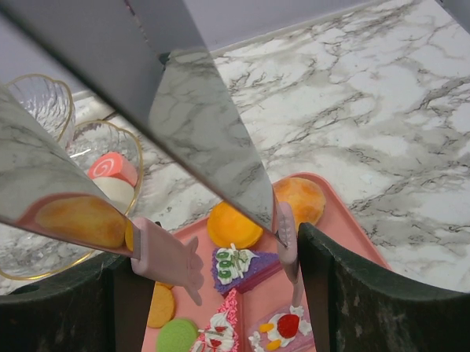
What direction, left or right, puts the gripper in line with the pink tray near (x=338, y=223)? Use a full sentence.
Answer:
The lateral correction needed for the pink tray near (x=338, y=223) is to the right.
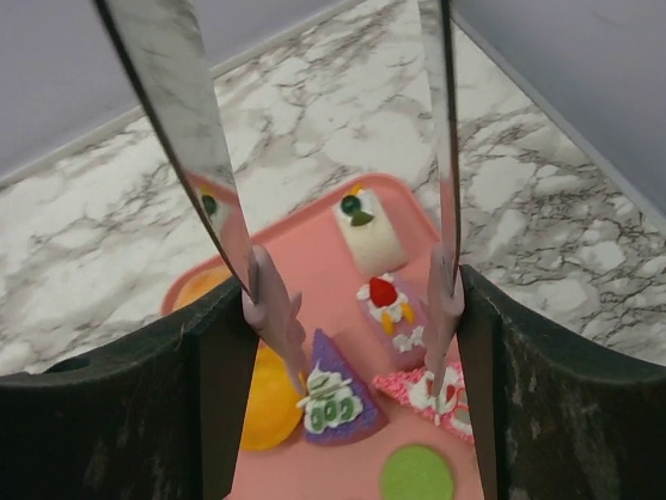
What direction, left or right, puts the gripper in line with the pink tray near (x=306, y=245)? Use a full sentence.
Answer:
The lateral correction needed for the pink tray near (x=306, y=245) is to the left.
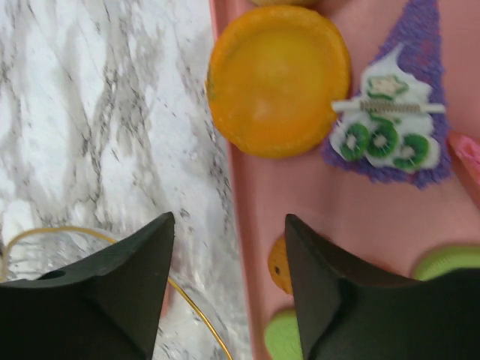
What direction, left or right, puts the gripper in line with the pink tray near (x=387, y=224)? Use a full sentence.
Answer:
The lateral correction needed for the pink tray near (x=387, y=224) is to the right.
